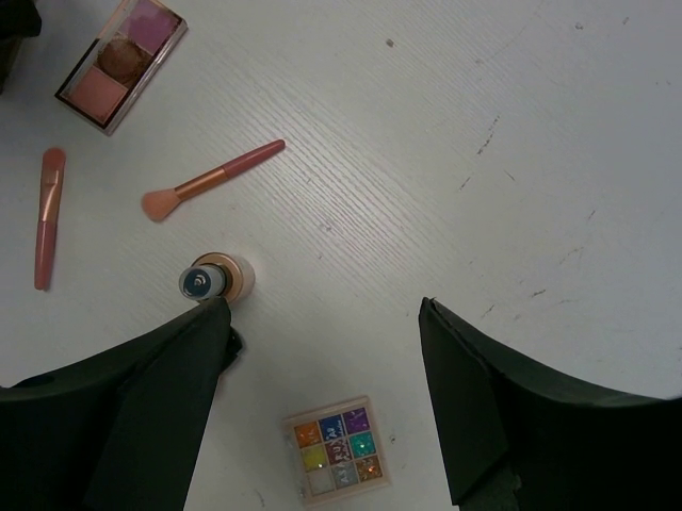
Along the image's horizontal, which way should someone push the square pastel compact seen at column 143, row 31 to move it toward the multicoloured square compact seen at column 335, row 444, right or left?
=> right
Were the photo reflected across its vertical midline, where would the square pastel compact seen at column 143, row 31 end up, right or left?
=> right
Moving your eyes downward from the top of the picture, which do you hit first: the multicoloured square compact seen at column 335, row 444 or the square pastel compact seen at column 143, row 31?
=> the square pastel compact
